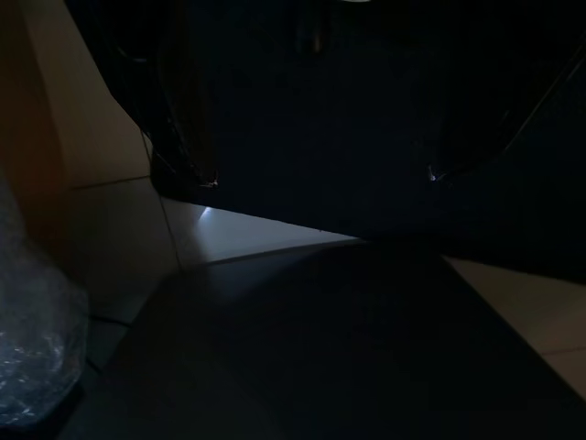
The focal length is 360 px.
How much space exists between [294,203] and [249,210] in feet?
0.299

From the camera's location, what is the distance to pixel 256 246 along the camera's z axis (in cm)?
75.8

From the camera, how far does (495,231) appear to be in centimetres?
82.3

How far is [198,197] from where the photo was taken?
28.30 inches

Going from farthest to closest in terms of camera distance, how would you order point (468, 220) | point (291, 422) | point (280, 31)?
point (468, 220), point (280, 31), point (291, 422)

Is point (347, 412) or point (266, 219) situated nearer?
point (347, 412)

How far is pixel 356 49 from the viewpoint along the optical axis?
2.115 feet

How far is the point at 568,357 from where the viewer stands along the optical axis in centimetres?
93.5

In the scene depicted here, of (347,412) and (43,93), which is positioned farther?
(43,93)

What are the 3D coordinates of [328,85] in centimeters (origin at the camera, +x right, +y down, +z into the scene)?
(6.0, -25.6, 66.2)

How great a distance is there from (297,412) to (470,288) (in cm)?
32.9

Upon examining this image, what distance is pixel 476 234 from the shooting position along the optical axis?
2.694 feet

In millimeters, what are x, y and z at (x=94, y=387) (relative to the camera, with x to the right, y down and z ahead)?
(-211, 168, 381)

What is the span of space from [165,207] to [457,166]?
686mm

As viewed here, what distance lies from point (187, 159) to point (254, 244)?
0.672 meters

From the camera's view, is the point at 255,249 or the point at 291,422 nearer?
the point at 291,422

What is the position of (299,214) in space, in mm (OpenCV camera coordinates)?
(9, -24, 748)

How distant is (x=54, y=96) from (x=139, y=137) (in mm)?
156

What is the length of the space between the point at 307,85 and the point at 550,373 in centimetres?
55.1

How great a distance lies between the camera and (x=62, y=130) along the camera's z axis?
2.149 feet

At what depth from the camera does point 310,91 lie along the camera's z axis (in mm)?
664

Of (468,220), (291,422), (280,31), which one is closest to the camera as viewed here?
(291,422)

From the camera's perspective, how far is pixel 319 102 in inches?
26.48
